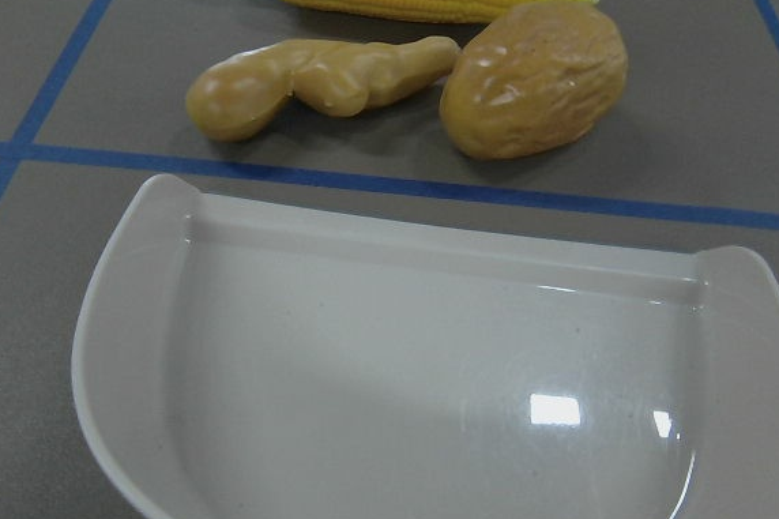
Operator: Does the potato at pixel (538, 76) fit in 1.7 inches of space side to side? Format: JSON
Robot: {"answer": false}
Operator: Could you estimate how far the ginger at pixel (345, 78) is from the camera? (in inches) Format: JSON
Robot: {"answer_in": 11.4}
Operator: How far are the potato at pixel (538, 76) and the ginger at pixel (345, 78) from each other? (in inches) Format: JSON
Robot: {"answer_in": 3.4}
